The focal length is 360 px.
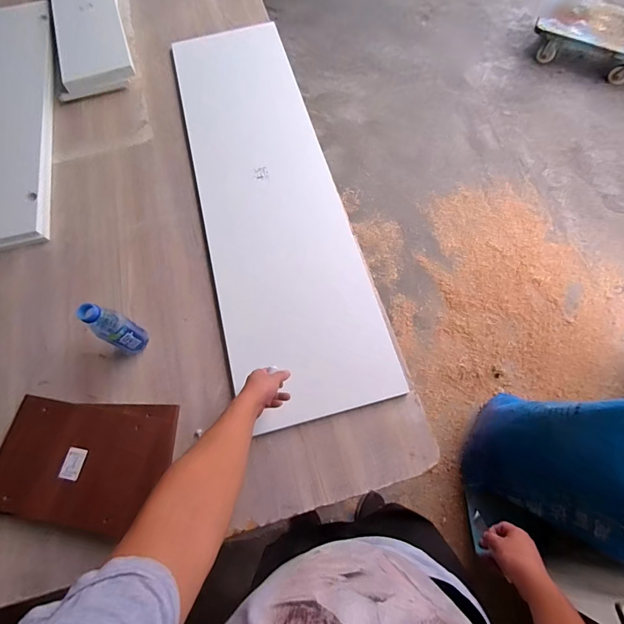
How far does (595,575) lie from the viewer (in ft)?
3.33

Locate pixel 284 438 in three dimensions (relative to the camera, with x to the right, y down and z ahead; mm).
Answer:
(-62, 283, 794)

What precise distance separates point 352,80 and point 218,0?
105.9cm

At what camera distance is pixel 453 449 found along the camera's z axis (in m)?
1.42

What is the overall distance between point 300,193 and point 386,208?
963 mm

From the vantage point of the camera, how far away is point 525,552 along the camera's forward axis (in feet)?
1.79

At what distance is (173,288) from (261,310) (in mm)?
250

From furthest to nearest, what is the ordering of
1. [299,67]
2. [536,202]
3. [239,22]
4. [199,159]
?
[299,67], [536,202], [239,22], [199,159]

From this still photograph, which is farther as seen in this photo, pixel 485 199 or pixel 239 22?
pixel 485 199

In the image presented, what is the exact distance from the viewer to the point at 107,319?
781 mm

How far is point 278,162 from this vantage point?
109.4 cm

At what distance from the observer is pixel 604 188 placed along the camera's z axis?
1969 millimetres

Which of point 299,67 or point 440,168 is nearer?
point 440,168

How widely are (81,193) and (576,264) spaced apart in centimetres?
210.1

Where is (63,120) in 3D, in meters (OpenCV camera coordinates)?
(-0.882, -0.680, 1.265)

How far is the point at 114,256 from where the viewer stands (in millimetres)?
1000

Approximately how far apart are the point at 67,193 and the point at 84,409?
27.64 inches

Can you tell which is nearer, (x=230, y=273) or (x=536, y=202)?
(x=230, y=273)

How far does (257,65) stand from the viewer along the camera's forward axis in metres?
1.30

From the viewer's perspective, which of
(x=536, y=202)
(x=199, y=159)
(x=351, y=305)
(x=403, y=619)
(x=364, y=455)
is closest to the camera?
(x=403, y=619)

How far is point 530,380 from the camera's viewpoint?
4.973ft

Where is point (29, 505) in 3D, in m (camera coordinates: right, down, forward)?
(-0.597, 0.408, 0.751)

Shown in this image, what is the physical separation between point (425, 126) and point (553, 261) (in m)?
1.10
